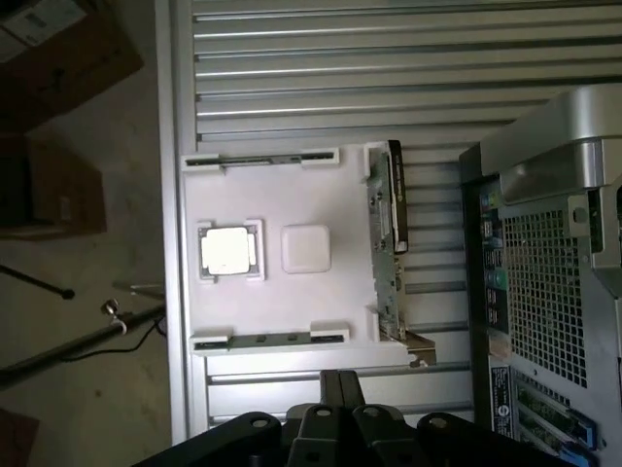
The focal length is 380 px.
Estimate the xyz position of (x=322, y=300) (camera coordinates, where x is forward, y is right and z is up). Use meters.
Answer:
(0.369, 0.012, -0.060)

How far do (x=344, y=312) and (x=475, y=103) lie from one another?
0.245 m

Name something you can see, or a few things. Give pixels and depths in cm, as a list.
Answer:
- white holder tray [292,204]: 37.1 cm
- processor chip [230,251]: 35.7 cm
- upright expansion card [384,243]: 31.7 cm

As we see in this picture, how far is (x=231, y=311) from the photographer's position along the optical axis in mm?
368

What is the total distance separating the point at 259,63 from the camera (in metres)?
0.383

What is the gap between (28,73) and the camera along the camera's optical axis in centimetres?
103.6

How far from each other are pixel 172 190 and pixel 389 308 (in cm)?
23.6

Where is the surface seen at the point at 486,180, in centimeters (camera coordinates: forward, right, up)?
(33.7, 15.6, 5.1)

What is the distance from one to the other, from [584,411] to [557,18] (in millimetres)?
366

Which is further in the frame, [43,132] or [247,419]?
[43,132]

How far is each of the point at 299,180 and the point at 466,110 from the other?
18.0 centimetres

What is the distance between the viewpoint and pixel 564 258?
0.812 feet

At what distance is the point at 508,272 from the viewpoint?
1.034ft

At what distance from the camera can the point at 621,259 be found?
0.221m

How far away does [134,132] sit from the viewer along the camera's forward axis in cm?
124.5

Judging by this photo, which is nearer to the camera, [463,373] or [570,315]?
[570,315]

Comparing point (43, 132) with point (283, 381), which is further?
point (43, 132)

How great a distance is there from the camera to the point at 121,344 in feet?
3.997
